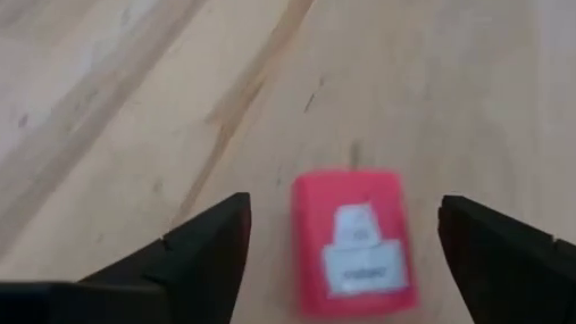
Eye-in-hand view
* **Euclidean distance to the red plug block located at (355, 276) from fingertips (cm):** 2.1
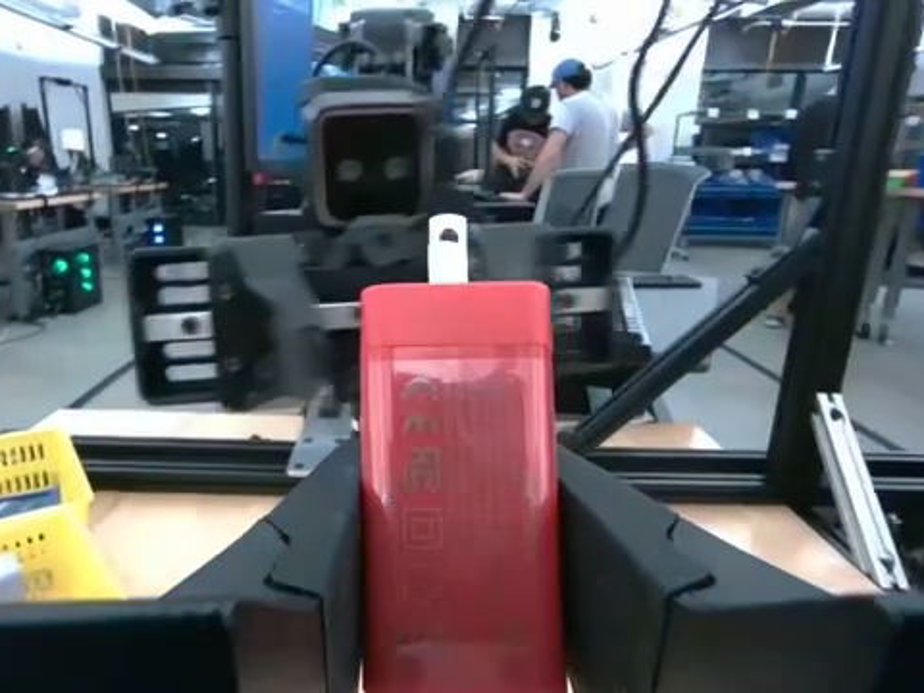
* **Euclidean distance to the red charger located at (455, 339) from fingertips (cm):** 3.7
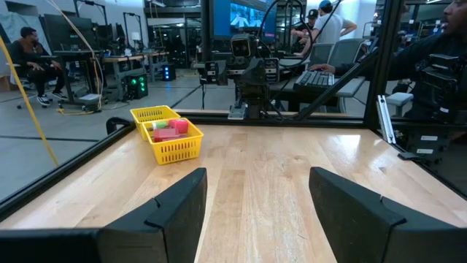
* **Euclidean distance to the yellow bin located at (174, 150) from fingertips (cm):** 41.0
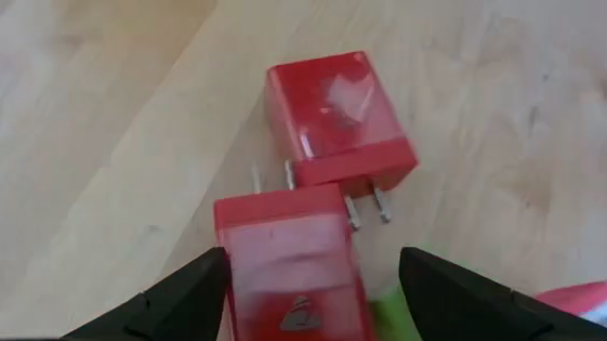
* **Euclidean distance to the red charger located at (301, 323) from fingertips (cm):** 2.3
